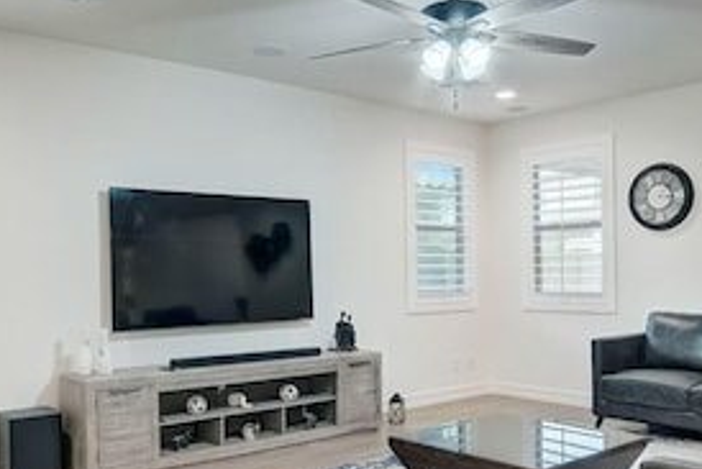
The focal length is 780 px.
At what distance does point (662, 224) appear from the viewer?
6.45 m

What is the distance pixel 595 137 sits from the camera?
6.94 m

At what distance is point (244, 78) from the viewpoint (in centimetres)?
596

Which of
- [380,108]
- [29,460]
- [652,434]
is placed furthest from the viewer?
[380,108]

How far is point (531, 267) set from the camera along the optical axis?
738cm

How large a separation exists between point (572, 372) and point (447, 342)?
1.17m

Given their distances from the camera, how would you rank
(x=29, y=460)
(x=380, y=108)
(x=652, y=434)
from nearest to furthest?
(x=29, y=460) < (x=652, y=434) < (x=380, y=108)

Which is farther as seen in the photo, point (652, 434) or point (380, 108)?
point (380, 108)

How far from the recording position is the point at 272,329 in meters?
5.99

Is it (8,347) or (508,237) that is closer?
(8,347)

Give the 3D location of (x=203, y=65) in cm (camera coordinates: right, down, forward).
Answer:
(-105, -120, 565)

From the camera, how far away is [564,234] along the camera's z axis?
718 centimetres

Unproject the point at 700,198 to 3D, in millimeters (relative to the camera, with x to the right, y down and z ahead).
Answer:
(2816, -277, 6261)

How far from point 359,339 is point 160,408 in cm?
206

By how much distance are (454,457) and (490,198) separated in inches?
179

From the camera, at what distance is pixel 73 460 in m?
4.67

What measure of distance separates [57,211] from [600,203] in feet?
14.9

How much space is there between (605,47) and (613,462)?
9.46 ft

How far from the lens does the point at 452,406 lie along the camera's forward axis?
6950mm

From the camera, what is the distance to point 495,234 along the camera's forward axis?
773cm

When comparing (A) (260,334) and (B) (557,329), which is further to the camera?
(B) (557,329)

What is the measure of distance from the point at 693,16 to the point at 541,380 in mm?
3723

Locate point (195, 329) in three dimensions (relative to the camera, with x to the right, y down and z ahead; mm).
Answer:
(-1099, 685, 5530)
